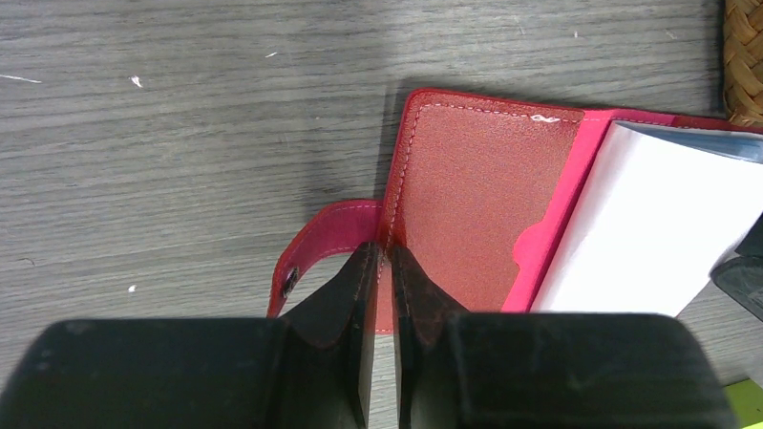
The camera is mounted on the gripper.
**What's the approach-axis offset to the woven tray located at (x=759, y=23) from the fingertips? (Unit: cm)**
3.2 cm

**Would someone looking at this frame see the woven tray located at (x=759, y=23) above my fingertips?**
yes

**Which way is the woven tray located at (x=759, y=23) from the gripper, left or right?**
right

